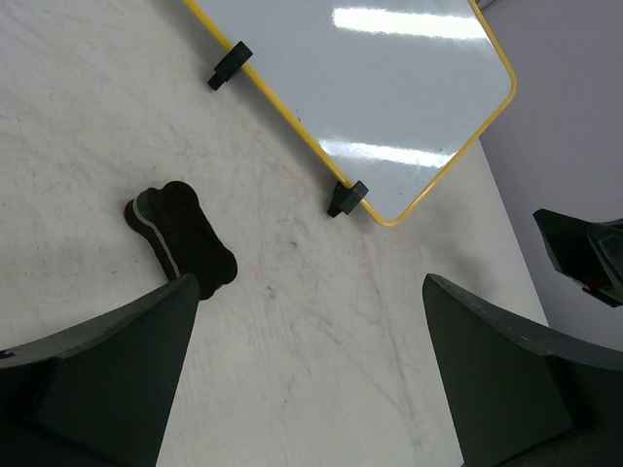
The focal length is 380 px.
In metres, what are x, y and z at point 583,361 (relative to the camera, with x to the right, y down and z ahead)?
(0.050, 0.023, 0.070)

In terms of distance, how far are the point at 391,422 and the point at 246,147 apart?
0.856 ft

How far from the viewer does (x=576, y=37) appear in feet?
2.346

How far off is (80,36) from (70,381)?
0.246 metres

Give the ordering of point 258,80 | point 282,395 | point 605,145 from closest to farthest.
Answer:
point 282,395 → point 258,80 → point 605,145

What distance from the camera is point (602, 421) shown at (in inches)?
2.32

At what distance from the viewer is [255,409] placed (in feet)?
0.786

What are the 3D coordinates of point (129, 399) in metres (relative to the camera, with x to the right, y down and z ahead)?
(-0.048, 0.041, 0.098)

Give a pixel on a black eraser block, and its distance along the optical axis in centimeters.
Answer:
(185, 238), 21.9 centimeters

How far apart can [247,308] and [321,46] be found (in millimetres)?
227

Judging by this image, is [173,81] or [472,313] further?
[173,81]

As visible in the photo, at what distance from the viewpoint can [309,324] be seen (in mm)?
294

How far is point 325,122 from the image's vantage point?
0.338 meters

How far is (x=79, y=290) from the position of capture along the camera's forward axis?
19.2 centimetres

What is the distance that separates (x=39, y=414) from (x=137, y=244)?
6.55 inches

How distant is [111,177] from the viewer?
222 millimetres

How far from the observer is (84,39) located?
0.238 m

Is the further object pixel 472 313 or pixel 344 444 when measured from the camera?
pixel 344 444
